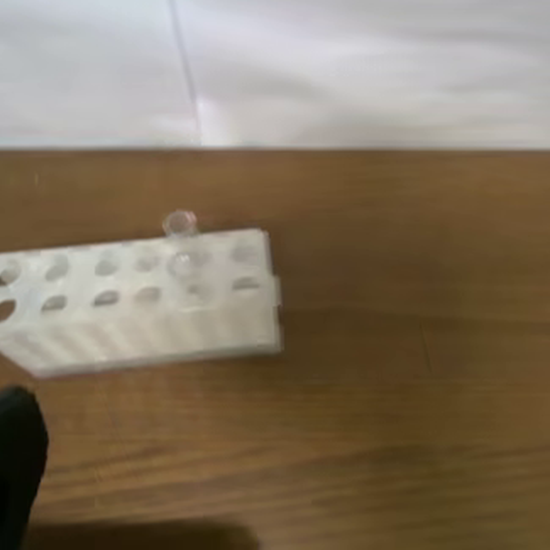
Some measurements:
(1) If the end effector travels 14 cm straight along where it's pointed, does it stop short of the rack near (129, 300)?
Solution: yes
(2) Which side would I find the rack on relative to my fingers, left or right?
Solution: left
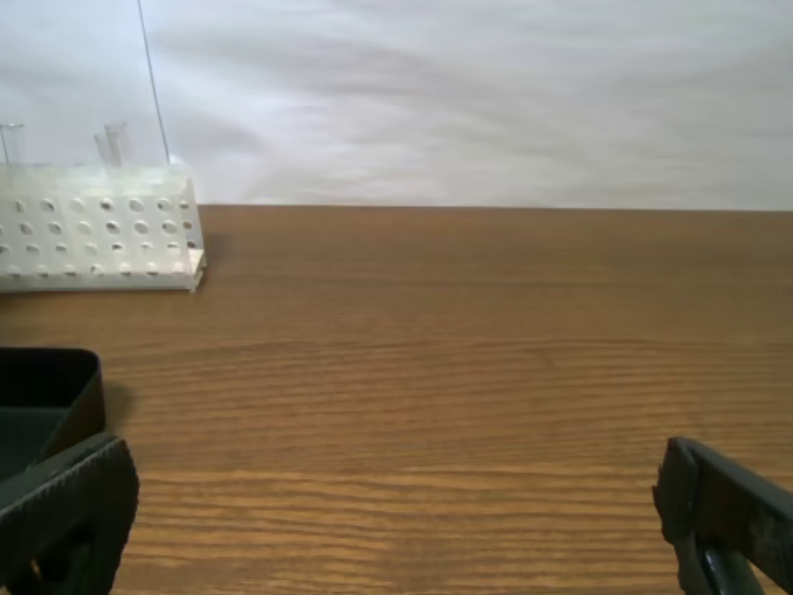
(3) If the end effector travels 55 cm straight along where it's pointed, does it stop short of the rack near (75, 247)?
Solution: no
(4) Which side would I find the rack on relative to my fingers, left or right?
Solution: left
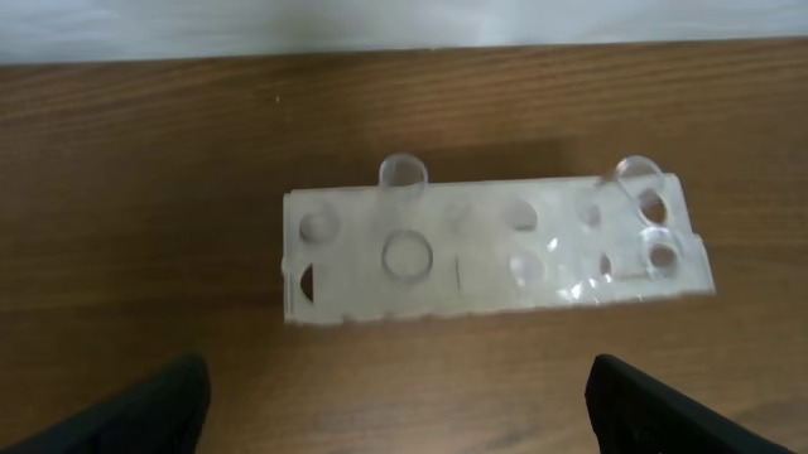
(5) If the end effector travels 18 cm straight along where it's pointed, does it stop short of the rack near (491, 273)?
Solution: no
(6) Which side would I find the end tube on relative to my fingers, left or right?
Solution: right
